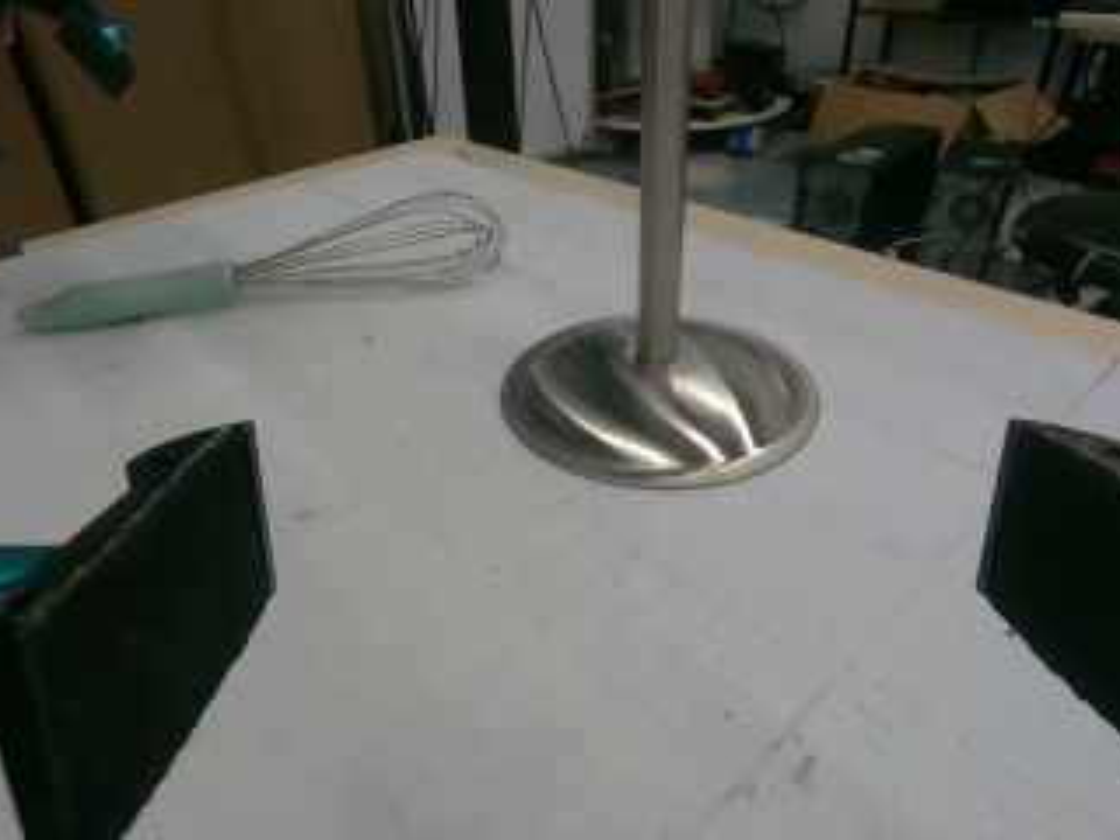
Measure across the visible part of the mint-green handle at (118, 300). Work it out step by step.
True size ≈ 12.6 cm
Edge pixels: (18, 317), (232, 282)
Apparent size = sqrt((232 - 18)^2 + (317 - 282)^2) = 217 px
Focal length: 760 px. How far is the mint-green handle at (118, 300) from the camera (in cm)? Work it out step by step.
Depth = focal length * true size / apparent size = 760 * 12.6 / 217 = 44.1 cm
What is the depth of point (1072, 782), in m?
0.199
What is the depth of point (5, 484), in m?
0.330
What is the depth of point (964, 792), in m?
0.198
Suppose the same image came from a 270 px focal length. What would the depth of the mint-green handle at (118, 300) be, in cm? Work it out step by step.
Depth = focal length * true size / apparent size = 270 * 12.6 / 217 = 15.7 cm
